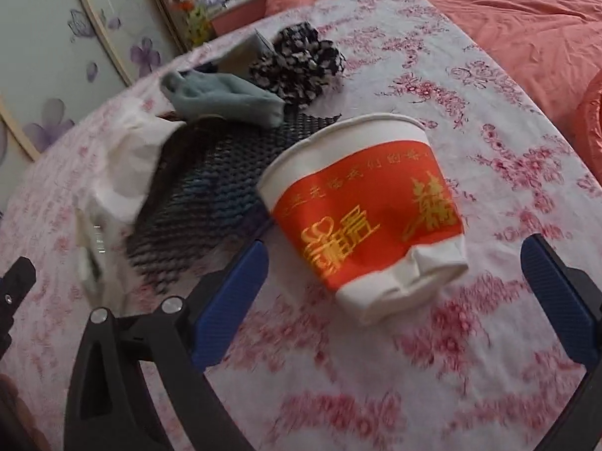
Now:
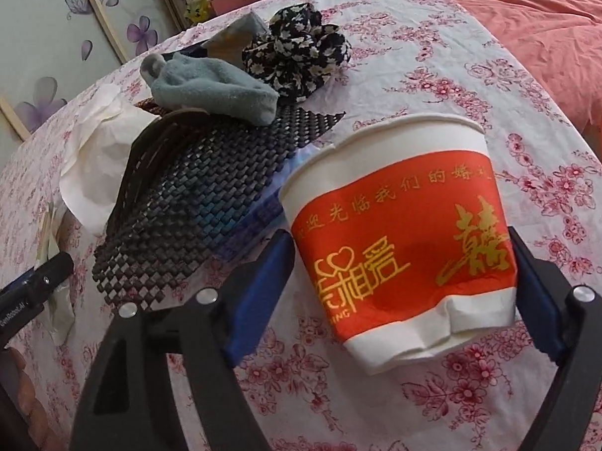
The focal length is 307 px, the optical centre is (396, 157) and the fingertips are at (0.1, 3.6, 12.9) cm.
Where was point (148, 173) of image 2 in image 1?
[171, 171]
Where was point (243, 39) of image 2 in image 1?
[250, 56]
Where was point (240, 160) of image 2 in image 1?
[253, 157]
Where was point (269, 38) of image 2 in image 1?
[272, 54]
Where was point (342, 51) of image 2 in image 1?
[336, 63]
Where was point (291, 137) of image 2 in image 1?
[296, 136]
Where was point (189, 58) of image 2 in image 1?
[203, 74]
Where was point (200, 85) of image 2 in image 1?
[215, 96]
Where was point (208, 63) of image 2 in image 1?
[220, 77]
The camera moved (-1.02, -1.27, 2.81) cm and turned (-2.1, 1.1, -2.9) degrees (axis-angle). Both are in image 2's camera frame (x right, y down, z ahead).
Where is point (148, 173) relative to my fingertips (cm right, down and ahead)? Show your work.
Same point in image 1: (171, 171)
Lens distortion: too large to triangulate
Depth ~ 11.9 cm
Right of the camera ~ -12.7 cm
Down from the camera ~ 0.8 cm
From the fingertips = (right, down, depth) - fingertips = (-12.7, 0.8, 11.9) - (0.1, 3.6, 12.9) = (-12.8, -2.8, -1.0) cm
If I closed now, would that point be between the fingertips? no
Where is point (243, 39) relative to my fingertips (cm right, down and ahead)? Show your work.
Same point in image 1: (250, 56)
Lens distortion: too large to triangulate
Depth ~ 20.7 cm
Right of the camera ~ -12.0 cm
Down from the camera ~ -9.3 cm
From the fingertips = (right, down, depth) - fingertips = (-12.0, -9.3, 20.7) - (0.1, 3.6, 12.9) = (-12.1, -12.9, 7.8) cm
If I closed now, would that point be between the fingertips? no
